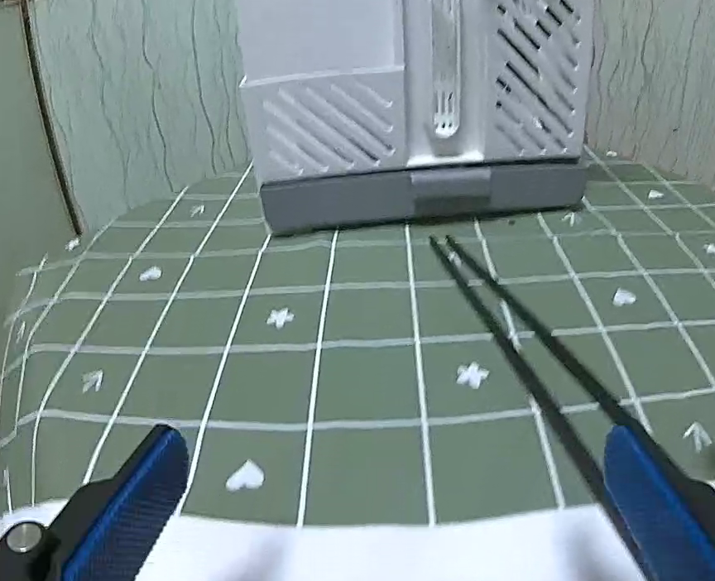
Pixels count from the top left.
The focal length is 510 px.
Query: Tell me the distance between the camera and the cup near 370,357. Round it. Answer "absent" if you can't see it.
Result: absent
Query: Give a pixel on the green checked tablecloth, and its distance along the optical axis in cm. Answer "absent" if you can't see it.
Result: 227,338, 26 centimetres
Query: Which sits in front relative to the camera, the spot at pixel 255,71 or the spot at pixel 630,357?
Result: The spot at pixel 630,357.
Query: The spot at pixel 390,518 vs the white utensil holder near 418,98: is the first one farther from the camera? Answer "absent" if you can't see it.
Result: No.
